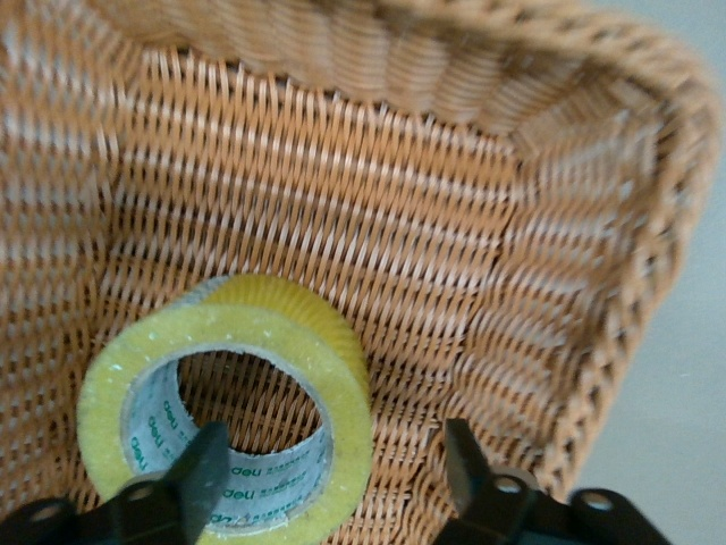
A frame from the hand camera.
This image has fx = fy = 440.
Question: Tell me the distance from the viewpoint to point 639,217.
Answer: 5.5 in

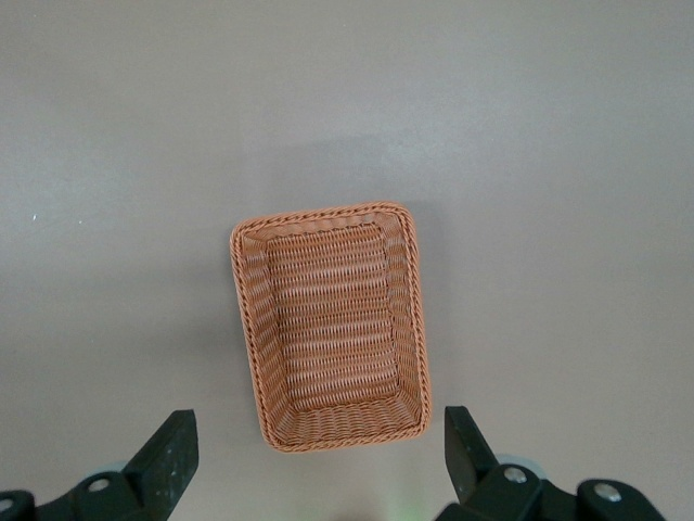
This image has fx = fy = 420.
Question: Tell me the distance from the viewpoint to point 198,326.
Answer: 25.1 in

